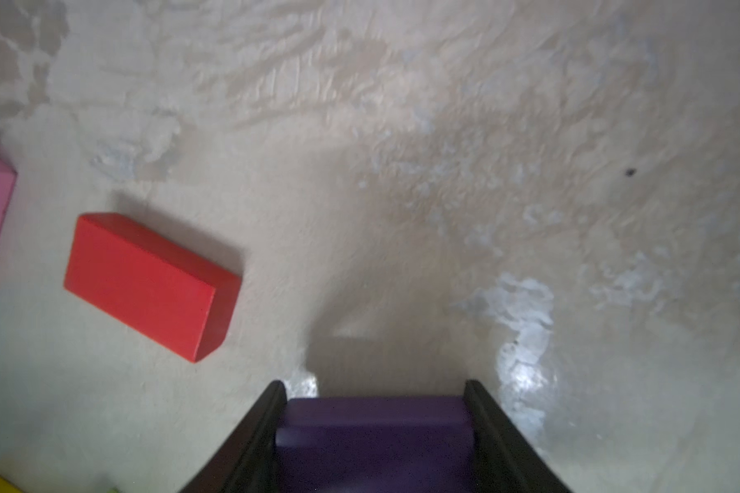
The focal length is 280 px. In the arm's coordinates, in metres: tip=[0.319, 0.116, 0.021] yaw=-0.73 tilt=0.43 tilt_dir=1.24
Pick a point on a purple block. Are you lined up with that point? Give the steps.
Purple block: at (373, 444)
Spot straight below the gripper: (380, 402)
Error right in the image ≈ 0.001 m
Error up in the image ≈ -0.001 m
Image right, in the arm's axes = (cos(yaw), sin(yaw)) = (cos(-0.73), sin(-0.73)) = (0.745, -0.667)
Image up, in the arm's axes = (-sin(yaw), cos(yaw)) = (0.667, 0.745)
Move = error right × image right + error up × image up = 0.001 × (0.745, -0.667) + (-0.001) × (0.667, 0.745) = (0.000, -0.001) m
Target = tip + move = (0.319, 0.116) + (0.000, -0.001) = (0.319, 0.115) m
Distance to move = √(0.000² + (-0.001)²) = 0.001 m
Lined up (within 0.02 m)? 0.001 < 0.02, so yes
